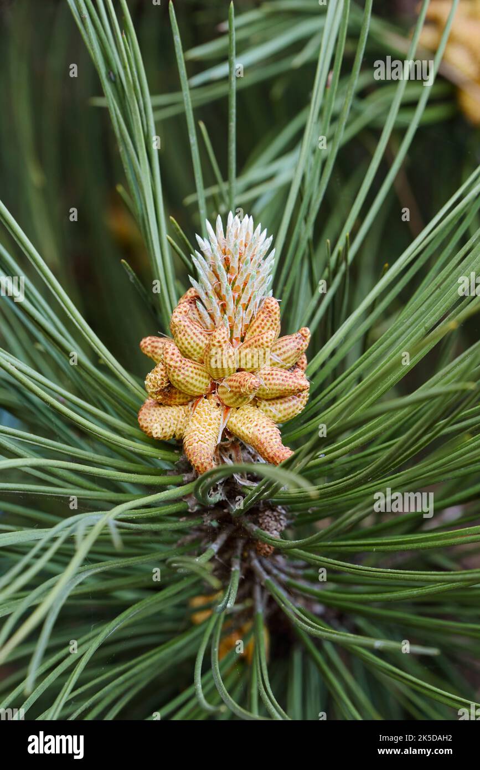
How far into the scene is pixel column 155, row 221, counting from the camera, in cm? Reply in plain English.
Roughly 31.1 cm.
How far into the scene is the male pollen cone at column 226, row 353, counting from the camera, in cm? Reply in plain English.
Roughly 29.4 cm.
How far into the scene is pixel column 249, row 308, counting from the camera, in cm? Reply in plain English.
Roughly 30.2 cm.
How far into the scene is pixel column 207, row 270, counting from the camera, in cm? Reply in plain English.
Roughly 30.0 cm.
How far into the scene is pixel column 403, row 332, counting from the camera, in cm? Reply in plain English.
Roughly 29.3 cm.
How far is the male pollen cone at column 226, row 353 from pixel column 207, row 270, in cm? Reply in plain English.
roughly 2.5 cm
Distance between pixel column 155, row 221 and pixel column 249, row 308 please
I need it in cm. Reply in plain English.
Around 3.8 cm.
